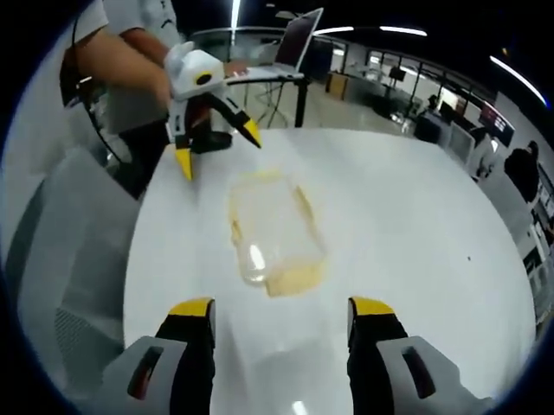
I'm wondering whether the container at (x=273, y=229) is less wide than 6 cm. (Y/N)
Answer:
N.
